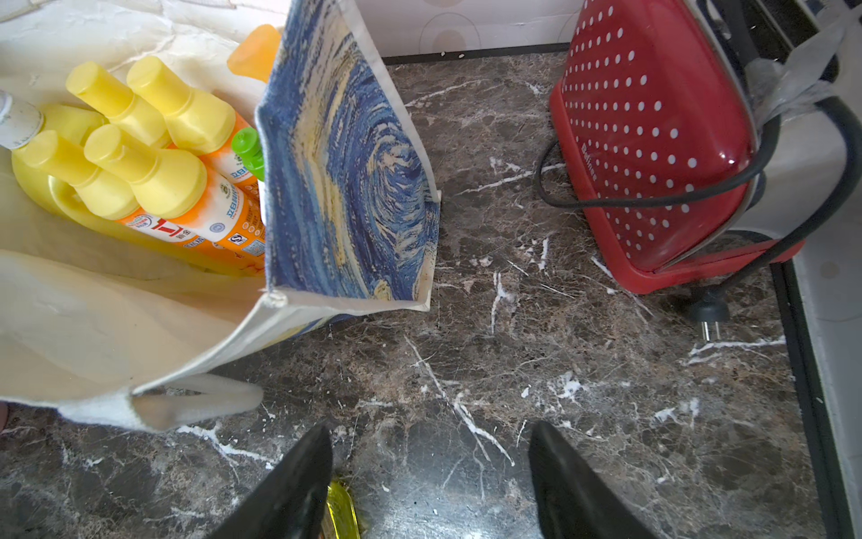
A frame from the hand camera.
By how much, and which way, is the green cap near (247, 147) off to the side of the gripper (cm)? No need to be exact. Just the number. Use signs: + is right. Answer: -14
By how much, and which way, is the shopping bag near (118, 322) off to the side of the gripper (cm)? No need to be exact. Just the number. Count right as positive. Answer: -22
how much further does the gripper need to advance to be level with the green cap near (247, 147)
Give it in cm. No need to be exact. Just the number. Answer: 18
My hand camera: how far up or down to the green cap near (247, 147) from my aim (cm)? No need to be exact. Just the number. Count down as positive. Answer: -6
